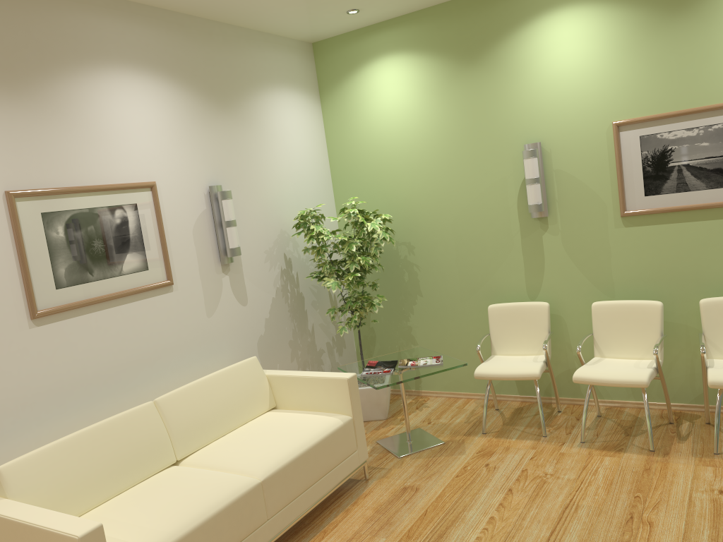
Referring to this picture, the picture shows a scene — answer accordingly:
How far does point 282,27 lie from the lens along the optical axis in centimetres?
513

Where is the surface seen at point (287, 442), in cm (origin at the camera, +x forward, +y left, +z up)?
(371, 44, -102)

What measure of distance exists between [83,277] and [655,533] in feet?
11.2

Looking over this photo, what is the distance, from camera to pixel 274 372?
4.48 m

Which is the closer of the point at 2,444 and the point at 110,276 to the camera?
the point at 2,444

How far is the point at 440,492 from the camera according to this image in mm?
3919

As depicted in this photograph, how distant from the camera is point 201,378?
4.01 meters

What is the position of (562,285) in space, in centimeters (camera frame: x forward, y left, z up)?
(497, -159, -11)

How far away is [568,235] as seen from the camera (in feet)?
16.0

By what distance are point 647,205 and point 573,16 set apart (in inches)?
58.3

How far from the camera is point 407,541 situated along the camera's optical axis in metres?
3.42

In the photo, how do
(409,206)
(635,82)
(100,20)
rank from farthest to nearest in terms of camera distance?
(409,206) → (635,82) → (100,20)

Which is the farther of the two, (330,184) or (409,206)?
(330,184)

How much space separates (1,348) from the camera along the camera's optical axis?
10.7 ft

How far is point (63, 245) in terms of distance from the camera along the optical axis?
3.58m

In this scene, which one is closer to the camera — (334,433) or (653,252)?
(334,433)

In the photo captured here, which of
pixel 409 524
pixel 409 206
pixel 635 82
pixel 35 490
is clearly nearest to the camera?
pixel 35 490

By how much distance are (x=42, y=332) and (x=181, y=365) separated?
102 centimetres

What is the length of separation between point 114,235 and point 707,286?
159 inches

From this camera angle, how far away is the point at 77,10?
12.3 feet

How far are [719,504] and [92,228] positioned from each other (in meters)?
3.86

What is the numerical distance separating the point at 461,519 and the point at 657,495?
112 centimetres

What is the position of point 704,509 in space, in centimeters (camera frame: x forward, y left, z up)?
(334, -183, -127)
